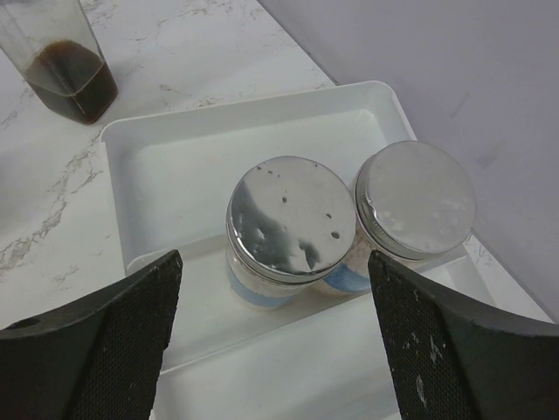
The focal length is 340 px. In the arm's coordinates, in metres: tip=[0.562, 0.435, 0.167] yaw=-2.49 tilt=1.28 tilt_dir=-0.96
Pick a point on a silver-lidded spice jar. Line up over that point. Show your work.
Silver-lidded spice jar: at (414, 197)
Where the gripper would land: (273, 258)
Offset right in the picture: about 0.063 m
Offset up in the picture: about 0.028 m
Picture right, in the arm's axes = (cos(yaw), sin(yaw)) = (cos(-2.49), sin(-2.49)) = (-0.795, -0.606)
Picture up, in the arm's axes = (-sin(yaw), cos(yaw)) = (0.606, -0.795)
Move = offset right * picture right + offset up * picture up = 0.063 * (-0.795, -0.606) + 0.028 * (0.606, -0.795) = (-0.033, -0.060) m
Goal = tip + move = (0.562, 0.435) + (-0.033, -0.060) = (0.529, 0.375) m
Length of the move = sqrt((-0.033)^2 + (-0.060)^2) = 0.068 m
Lined up before moving (within 0.02 m)? 0.068 >= 0.02, so no
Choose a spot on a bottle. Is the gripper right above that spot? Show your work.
Bottle: at (47, 38)
Where the gripper would land: (273, 258)
Offset right in the picture: about -0.156 m
Offset up in the picture: about 0.168 m
Picture right, in the arm's axes = (cos(yaw), sin(yaw)) = (cos(-2.49), sin(-2.49)) = (-0.795, -0.606)
Picture up, in the arm's axes = (-sin(yaw), cos(yaw)) = (0.606, -0.795)
Move = offset right * picture right + offset up * picture up = -0.156 * (-0.795, -0.606) + 0.168 * (0.606, -0.795) = (0.226, -0.039) m
Goal = tip + move = (0.562, 0.435) + (0.226, -0.039) = (0.788, 0.396) m
Length of the move = sqrt(0.226^2 + (-0.039)^2) = 0.229 m
Lined up (within 0.02 m)? 0.229 >= 0.02, so no
